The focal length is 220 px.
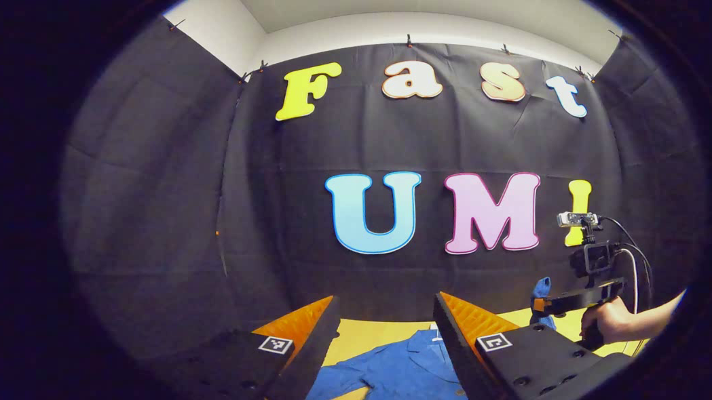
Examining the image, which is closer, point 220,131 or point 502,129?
point 502,129

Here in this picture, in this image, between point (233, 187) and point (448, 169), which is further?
point (233, 187)

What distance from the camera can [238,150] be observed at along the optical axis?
87.5 cm

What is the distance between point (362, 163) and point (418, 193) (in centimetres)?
23.4

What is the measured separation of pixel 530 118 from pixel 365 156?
70.9 cm

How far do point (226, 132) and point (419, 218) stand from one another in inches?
38.64

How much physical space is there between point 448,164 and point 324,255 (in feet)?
1.930

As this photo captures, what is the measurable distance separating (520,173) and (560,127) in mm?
372

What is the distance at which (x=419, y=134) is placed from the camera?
2.402ft

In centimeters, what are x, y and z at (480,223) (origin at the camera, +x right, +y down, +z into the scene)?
(42.0, 9.0, 64.8)

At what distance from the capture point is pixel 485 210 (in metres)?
0.644

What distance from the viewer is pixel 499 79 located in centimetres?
64.0

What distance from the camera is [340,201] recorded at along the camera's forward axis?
0.776 m

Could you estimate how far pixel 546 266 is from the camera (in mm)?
566

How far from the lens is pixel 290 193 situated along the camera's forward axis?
0.832 meters

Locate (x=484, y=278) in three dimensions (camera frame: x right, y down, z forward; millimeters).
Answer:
(463, 332, 643)

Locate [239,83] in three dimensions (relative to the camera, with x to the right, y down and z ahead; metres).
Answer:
(-0.700, -0.756, 0.946)

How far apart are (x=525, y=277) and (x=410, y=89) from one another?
3.175 ft

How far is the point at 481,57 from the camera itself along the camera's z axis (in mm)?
675

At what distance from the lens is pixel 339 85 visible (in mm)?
829

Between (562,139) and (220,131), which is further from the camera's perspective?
(220,131)
